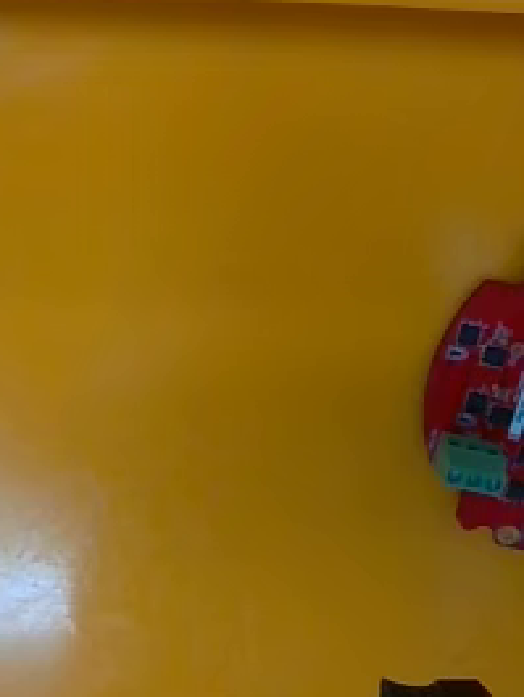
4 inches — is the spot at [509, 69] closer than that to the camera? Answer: Nope
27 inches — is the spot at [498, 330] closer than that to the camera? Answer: Yep
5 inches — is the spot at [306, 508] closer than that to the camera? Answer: Nope
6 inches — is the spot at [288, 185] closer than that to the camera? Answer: Nope
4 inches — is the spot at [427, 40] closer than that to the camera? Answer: Nope
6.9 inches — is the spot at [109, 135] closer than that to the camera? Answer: Nope
